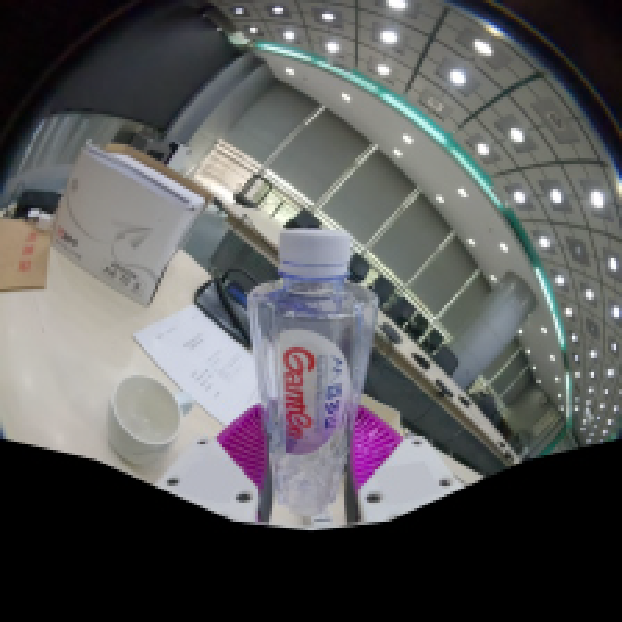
- how far behind the spot at pixel x=465, y=354, depth-wise, is the spot at pixel x=423, y=248? Reply in plain English.
- Approximately 4.0 feet.
- What's the straight distance from the white cardboard box at pixel x=126, y=223 over to the small white cup at pixel x=145, y=420? Reply in plain English.
- About 1.0 feet, straight-line.
- how far is it the spot at pixel x=365, y=179 to the spot at pixel x=456, y=287
Reply in plain English.
- Roughly 11.5 feet.
- From where the camera sits, does the white cardboard box at pixel x=126, y=223 lie nearer than the small white cup at pixel x=145, y=420?
- No
- Ranking the spot at pixel x=456, y=287 and the spot at pixel x=365, y=179 by distance from the camera, which comes out farther? Reply in plain English.
- The spot at pixel x=456, y=287 lies farther out.
- what is distance of the spot at pixel x=501, y=256 to the camera
Reply in plain English.
- Maybe 11.5 feet.
- distance from camera to the spot at pixel x=217, y=209? Reply in plain English.
- 13.2 feet or so.
